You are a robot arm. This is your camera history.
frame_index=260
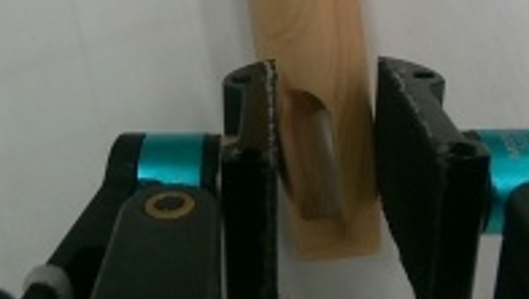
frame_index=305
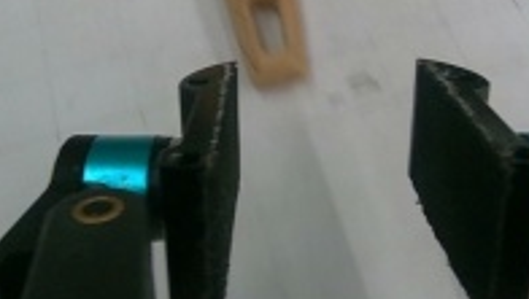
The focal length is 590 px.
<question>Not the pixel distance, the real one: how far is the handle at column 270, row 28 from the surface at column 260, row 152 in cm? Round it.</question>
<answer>Approx. 4 centimetres</answer>
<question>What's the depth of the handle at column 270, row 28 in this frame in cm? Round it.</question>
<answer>Approx. 18 centimetres</answer>
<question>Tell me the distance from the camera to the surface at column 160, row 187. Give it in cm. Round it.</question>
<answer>Approx. 8 centimetres</answer>
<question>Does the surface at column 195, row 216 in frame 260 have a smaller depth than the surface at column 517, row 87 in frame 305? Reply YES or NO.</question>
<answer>YES</answer>
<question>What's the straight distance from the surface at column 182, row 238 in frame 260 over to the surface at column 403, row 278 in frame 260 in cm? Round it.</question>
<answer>Approx. 6 centimetres</answer>
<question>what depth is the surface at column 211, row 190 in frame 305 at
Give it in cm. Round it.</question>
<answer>Approx. 8 centimetres</answer>
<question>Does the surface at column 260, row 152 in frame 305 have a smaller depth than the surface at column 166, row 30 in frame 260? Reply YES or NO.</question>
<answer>NO</answer>
